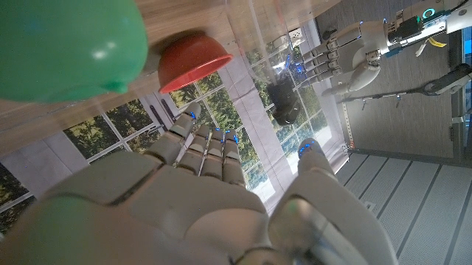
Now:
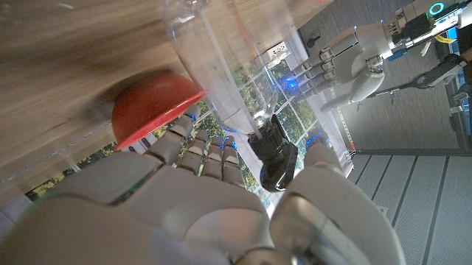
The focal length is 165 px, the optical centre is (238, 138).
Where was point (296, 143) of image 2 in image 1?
[297, 128]
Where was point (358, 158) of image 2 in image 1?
[355, 156]
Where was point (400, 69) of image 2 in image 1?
[410, 73]
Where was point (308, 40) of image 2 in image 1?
[325, 31]
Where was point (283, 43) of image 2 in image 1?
[299, 30]
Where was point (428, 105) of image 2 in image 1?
[431, 113]
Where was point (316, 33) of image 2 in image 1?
[333, 26]
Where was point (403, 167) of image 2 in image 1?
[396, 170]
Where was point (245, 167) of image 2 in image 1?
[248, 142]
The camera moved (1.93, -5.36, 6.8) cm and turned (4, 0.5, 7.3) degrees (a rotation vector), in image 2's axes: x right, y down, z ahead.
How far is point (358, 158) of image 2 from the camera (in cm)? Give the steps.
Match in image 1: (355, 156)
Lens distortion: small
Corrected for the turn = (355, 156) rotated by (-4, -0.5, -7.3) degrees = (356, 153)
Parallax in y = 153 - 158 = -5 px, too small to triangulate
Estimated depth ~ 208.9 cm
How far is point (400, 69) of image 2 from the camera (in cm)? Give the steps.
Match in image 1: (410, 73)
Lens distortion: small, but non-square pixels can throw off triangulation
Estimated depth ~ 140.7 cm
